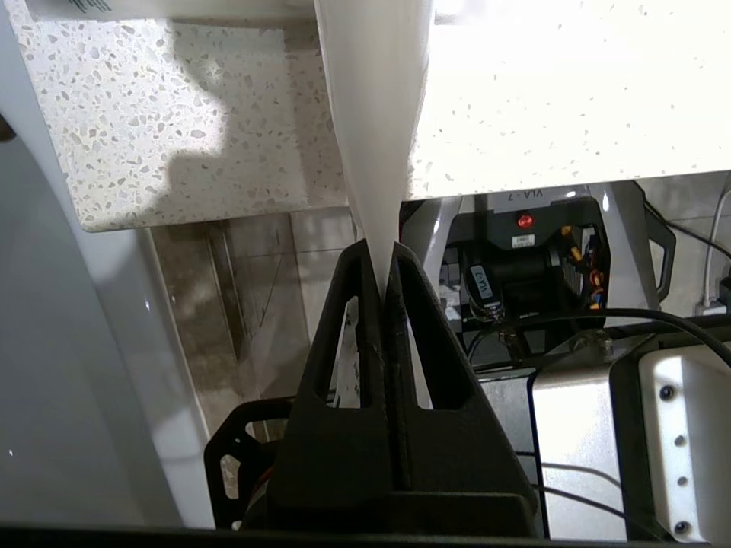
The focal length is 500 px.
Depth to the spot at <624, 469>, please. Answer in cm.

35.0 cm.

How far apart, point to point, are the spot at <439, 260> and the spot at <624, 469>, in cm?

62.5 cm.

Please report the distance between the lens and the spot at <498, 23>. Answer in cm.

23.0 cm.

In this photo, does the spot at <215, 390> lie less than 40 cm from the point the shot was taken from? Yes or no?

No.

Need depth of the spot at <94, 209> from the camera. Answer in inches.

10.3 in.

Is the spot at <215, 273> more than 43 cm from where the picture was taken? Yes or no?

Yes.

